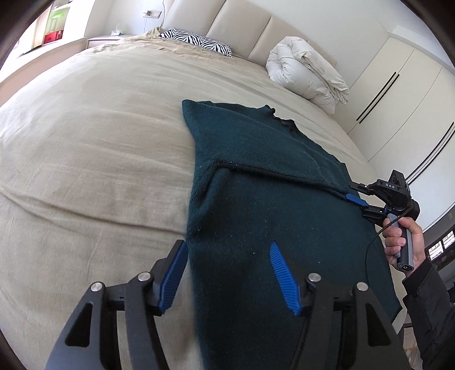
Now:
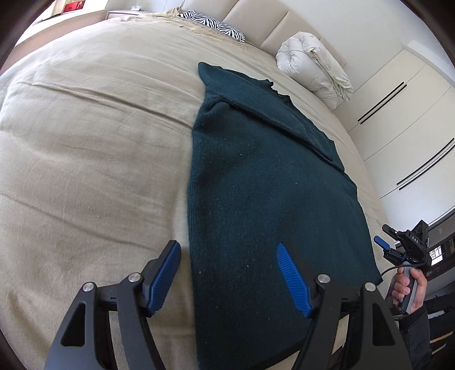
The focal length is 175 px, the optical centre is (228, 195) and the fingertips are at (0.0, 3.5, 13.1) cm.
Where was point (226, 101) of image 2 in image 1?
[224, 165]
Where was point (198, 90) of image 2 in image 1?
[185, 153]
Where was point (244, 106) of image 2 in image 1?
[248, 165]
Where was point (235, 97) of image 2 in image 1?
[234, 153]
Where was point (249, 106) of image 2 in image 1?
[255, 163]
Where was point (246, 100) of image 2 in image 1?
[249, 154]
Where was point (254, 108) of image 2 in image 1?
[261, 165]
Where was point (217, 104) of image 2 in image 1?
[213, 179]
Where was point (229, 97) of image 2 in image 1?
[227, 156]
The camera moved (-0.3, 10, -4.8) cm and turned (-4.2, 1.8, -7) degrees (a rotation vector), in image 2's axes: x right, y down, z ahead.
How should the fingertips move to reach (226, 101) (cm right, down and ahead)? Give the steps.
In image 1: (224, 165)
Lens distortion: too large to triangulate
Depth ≈ 24.6 cm
Right of the camera ≈ -0.2 cm
Down from the camera ≈ -14.8 cm
Offset = (right, down, depth) - fingertips = (-0.2, -14.8, 24.6) - (0.0, 3.5, 13.1) = (-0.2, -18.3, 11.5) cm
If I closed now, would that point be between the fingertips? no
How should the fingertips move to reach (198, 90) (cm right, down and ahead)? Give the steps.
In image 1: (185, 153)
Lens distortion: too large to triangulate
Depth ≈ 24.2 cm
Right of the camera ≈ -4.7 cm
Down from the camera ≈ -16.9 cm
Offset = (right, down, depth) - fingertips = (-4.7, -16.9, 24.2) - (0.0, 3.5, 13.1) = (-4.7, -20.4, 11.1) cm
If I closed now, would that point be between the fingertips? no
